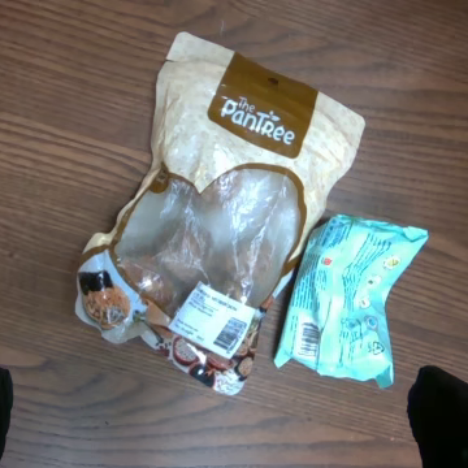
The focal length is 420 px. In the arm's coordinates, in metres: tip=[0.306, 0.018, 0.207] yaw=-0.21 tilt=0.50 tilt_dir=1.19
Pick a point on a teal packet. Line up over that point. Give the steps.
Teal packet: pixel (363, 251)
Where the gripper would land: (178, 297)
Error right in the image ~ 0.125 m
Error up in the image ~ 0.032 m
Image right, in the arm's axes = (cos(yaw), sin(yaw)) = (cos(-0.21), sin(-0.21)) = (0.978, -0.208)
Image up, in the arm's axes = (-sin(yaw), cos(yaw)) = (0.208, 0.978)
Move = error right * image right + error up * image up = 0.125 * (0.978, -0.208) + 0.032 * (0.208, 0.978) = (0.129, 0.005) m
New position = tip + move = (0.306, 0.018) + (0.129, 0.005) = (0.435, 0.023) m
Distance to move = sqrt(0.129**2 + 0.005**2) = 0.129 m
Lined up before the move (within 0.02 m)? 0.129 >= 0.02, so no
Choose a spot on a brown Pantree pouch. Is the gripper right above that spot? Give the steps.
Brown Pantree pouch: pixel (183, 273)
Where the gripper would land: (178, 297)
Error right in the image ~ 0.004 m
Error up in the image ~ 0.016 m
Image right, in the arm's axes = (cos(yaw), sin(yaw)) = (cos(-0.21), sin(-0.21)) = (0.978, -0.208)
Image up, in the arm's axes = (-sin(yaw), cos(yaw)) = (0.208, 0.978)
Move = error right * image right + error up * image up = 0.004 * (0.978, -0.208) + 0.016 * (0.208, 0.978) = (0.007, 0.015) m
New position = tip + move = (0.306, 0.018) + (0.007, 0.015) = (0.313, 0.033) m
Distance to move = sqrt(0.007**2 + 0.015**2) = 0.017 m
Lined up (within 0.02 m)? 0.017 < 0.02, so yes
